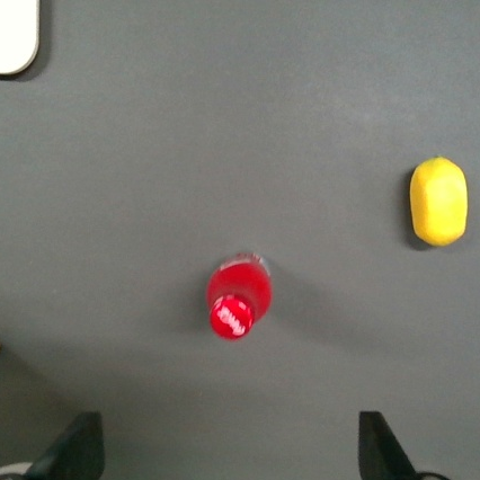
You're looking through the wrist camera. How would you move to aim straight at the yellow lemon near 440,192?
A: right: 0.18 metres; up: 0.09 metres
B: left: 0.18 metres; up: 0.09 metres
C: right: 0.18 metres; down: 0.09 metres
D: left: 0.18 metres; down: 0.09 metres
A
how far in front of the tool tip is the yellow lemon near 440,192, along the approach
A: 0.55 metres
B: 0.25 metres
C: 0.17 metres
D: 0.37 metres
B
